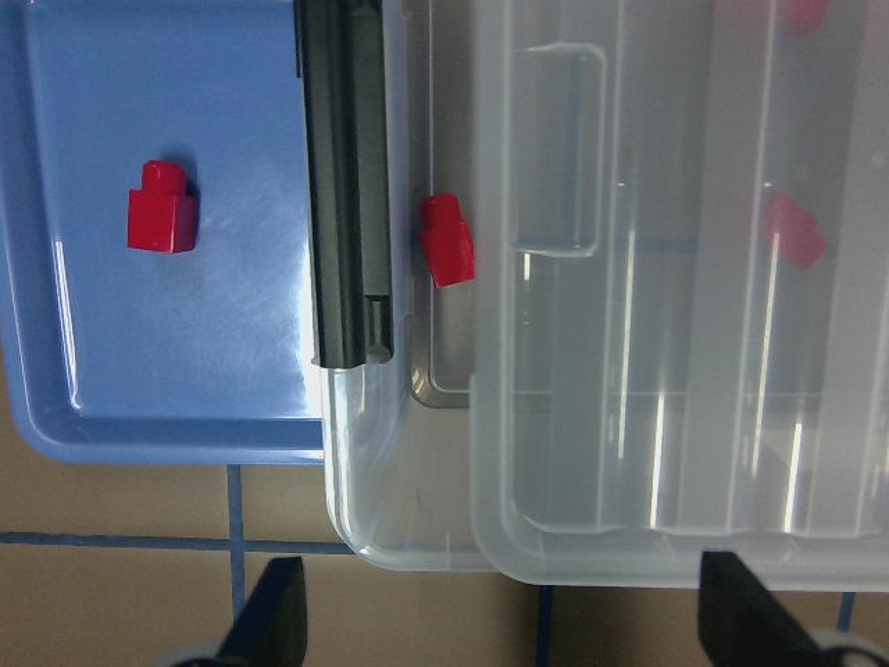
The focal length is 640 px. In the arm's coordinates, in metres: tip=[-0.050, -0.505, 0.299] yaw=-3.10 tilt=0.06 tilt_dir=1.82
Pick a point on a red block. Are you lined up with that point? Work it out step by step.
Red block: at (161, 225)
Where the gripper would land: (463, 344)
Offset right in the picture ~ -0.194 m
Offset up in the picture ~ 0.087 m
Picture right, in the arm's axes = (cos(yaw), sin(yaw)) = (cos(-3.10), sin(-3.10)) = (-0.999, -0.042)
Picture up, in the arm's axes = (-sin(yaw), cos(yaw)) = (0.042, -0.999)
Move = offset right * picture right + offset up * picture up = -0.194 * (-0.999, -0.042) + 0.087 * (0.042, -0.999) = (0.197, -0.079) m
New position = tip + move = (-0.050, -0.505) + (0.197, -0.079) = (0.147, -0.584) m
Length of the move = sqrt(0.197**2 + (-0.079)**2) = 0.212 m
Lined up (within 0.02 m)? 0.212 >= 0.02, so no
